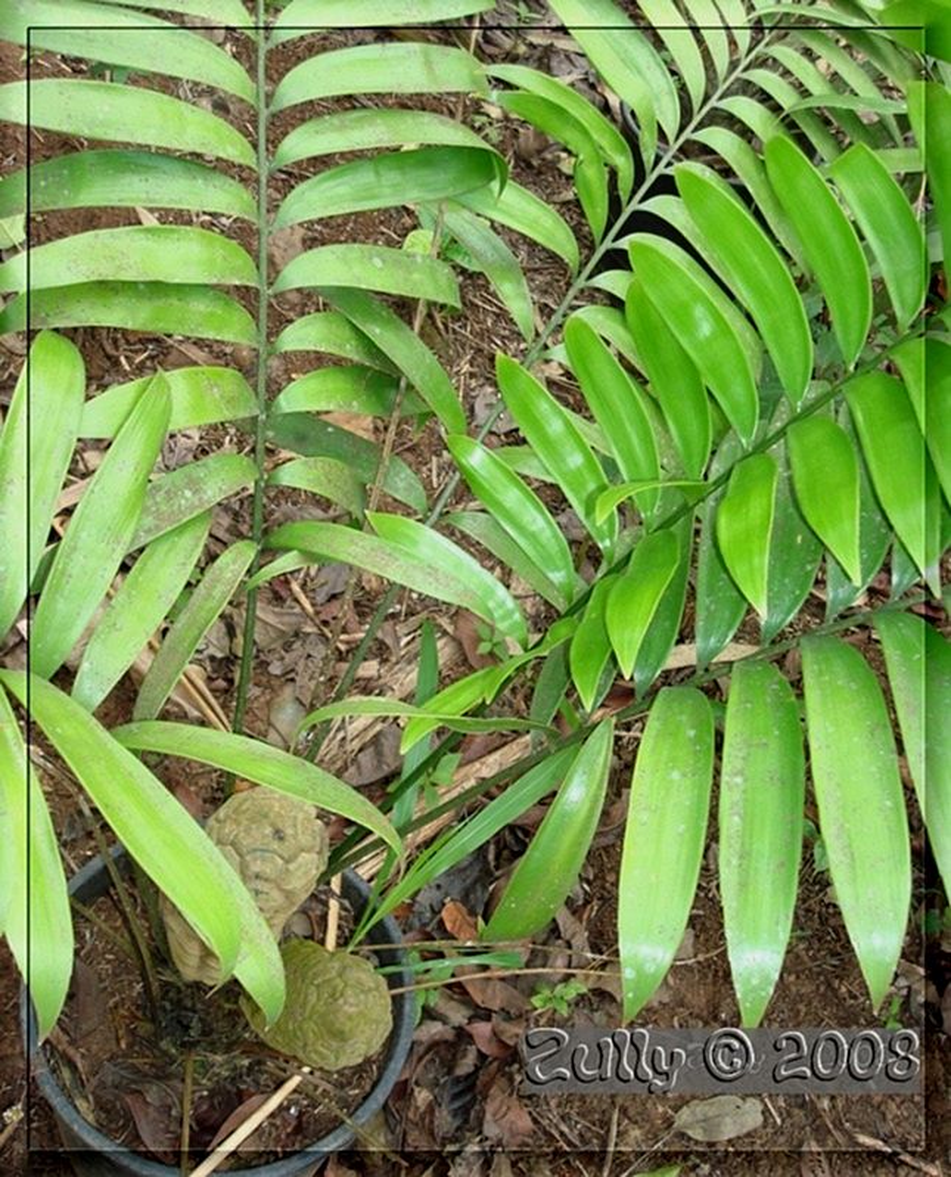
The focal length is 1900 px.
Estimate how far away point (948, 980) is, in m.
1.30
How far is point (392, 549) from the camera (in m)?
0.97
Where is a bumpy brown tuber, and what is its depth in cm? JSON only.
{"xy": [263, 868], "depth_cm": 95.5}
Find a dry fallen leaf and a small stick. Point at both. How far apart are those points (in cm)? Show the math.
Dry fallen leaf: pixel (718, 1118), depth ≈ 121.4 cm
Small stick: pixel (332, 915), depth ≈ 117.6 cm
Gap in the image plane ≈ 27.9 cm
Depth gap = 121.4 − 117.6 = 3.8 cm
Total distance = √(gap in the image plane² + depth gap²) = √(27.9² + 3.8²) = 28.2 cm
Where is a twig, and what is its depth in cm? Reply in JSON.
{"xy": [499, 977], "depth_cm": 124.8}
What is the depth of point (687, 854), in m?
0.87
